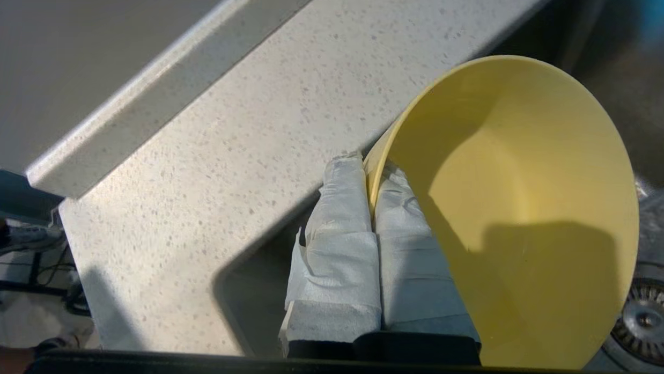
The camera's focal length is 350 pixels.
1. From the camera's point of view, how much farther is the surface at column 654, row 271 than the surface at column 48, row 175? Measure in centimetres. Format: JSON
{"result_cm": 8}
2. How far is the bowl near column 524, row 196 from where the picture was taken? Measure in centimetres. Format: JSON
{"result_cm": 20}
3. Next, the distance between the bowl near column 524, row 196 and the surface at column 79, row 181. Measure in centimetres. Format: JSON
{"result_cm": 35}
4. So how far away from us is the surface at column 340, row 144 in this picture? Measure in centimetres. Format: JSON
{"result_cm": 26}
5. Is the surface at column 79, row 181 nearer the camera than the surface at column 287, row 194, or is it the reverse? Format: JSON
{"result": "surface at column 287, row 194"}
